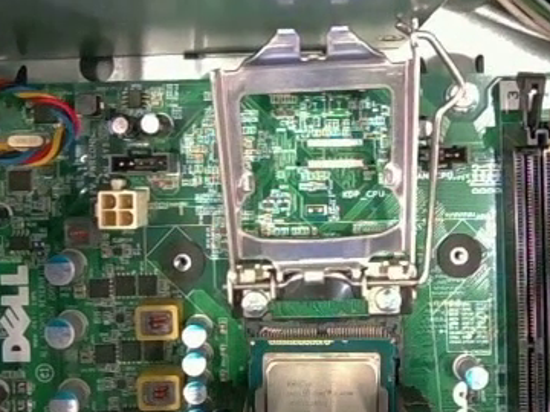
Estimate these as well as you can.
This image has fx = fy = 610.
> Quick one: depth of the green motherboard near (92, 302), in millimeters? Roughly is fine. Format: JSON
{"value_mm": 168}
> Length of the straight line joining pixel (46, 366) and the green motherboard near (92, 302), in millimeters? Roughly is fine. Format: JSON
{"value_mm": 22}
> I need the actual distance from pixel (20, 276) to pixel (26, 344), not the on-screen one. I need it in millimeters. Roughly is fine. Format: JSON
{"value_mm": 19}
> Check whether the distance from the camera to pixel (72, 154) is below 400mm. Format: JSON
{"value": true}
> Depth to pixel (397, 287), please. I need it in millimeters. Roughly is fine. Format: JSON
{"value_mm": 163}
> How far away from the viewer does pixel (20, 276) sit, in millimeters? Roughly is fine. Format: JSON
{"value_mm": 168}
